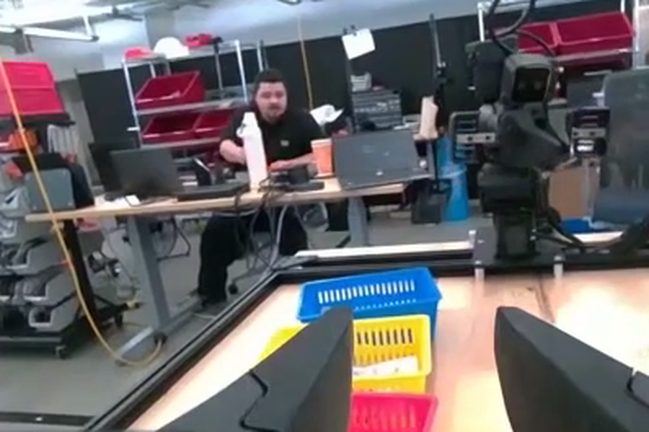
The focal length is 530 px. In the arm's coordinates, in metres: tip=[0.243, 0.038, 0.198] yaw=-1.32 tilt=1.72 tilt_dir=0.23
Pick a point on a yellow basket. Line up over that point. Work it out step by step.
Yellow basket: pixel (392, 338)
Spot straight below the gripper: below the picture
Gap right in the picture ≈ -0.013 m
Gap up in the picture ≈ 0.382 m
Picture right, in the arm's axes = (cos(yaw), sin(yaw)) = (cos(-1.32), sin(-1.32)) = (0.248, -0.969)
Picture up, in the arm's axes = (-sin(yaw), cos(yaw)) = (0.969, 0.248)
Move = gap right * picture right + gap up * picture up = -0.013 * (0.248, -0.969) + 0.382 * (0.969, 0.248) = (0.367, 0.107) m
Target = tip + move = (0.243, 0.038) + (0.367, 0.107) = (0.610, 0.145) m
Distance to move = sqrt(0.367^2 + 0.107^2) = 0.382 m
Lined up already (within 0.02 m)? 0.382 >= 0.02, so no
